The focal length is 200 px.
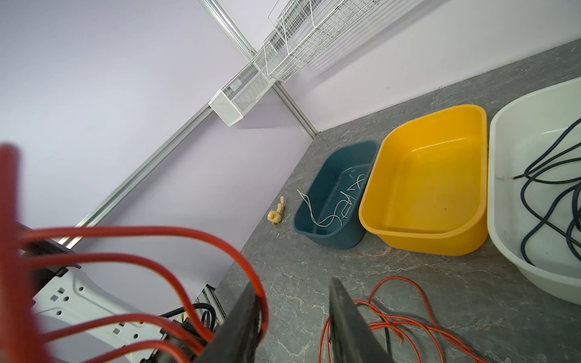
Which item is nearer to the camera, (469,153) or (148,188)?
(469,153)

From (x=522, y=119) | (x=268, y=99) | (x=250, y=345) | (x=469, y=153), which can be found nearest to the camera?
(x=250, y=345)

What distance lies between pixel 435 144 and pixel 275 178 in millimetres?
592

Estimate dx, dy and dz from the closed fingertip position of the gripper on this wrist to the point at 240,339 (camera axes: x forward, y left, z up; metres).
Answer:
(-0.029, 0.016, 0.001)

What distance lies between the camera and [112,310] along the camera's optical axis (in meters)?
0.334

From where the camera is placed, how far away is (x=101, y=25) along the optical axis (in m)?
0.588

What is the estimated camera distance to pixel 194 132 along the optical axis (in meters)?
0.711

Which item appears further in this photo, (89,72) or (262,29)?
(262,29)

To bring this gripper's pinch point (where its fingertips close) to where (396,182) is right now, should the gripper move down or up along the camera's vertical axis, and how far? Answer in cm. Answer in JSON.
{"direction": "up", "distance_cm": 3.5}

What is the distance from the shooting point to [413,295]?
0.273 metres

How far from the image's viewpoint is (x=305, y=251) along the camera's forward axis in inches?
18.80

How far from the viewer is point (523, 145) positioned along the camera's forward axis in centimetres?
28.8

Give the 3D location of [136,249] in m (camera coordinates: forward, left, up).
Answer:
(0.606, 0.469, -0.209)

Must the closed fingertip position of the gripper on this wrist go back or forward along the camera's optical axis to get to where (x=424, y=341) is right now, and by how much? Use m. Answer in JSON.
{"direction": "forward", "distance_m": 0.144}

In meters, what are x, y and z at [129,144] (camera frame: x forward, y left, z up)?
(0.606, 0.492, 0.085)

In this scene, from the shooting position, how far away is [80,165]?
54.7cm

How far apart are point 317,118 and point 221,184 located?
487 mm

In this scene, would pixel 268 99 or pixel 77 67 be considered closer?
pixel 77 67

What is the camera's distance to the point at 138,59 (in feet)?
2.067

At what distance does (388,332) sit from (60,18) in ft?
3.239

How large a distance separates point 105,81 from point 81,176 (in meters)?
0.260

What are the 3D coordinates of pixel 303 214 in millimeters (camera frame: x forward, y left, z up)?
(492, -24, -91)

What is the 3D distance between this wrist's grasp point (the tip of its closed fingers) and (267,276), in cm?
46.7

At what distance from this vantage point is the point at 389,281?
306 millimetres

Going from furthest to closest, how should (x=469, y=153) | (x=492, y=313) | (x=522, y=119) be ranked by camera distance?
1. (x=469, y=153)
2. (x=522, y=119)
3. (x=492, y=313)

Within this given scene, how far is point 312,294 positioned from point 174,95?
69.8cm

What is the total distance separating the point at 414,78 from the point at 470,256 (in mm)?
488
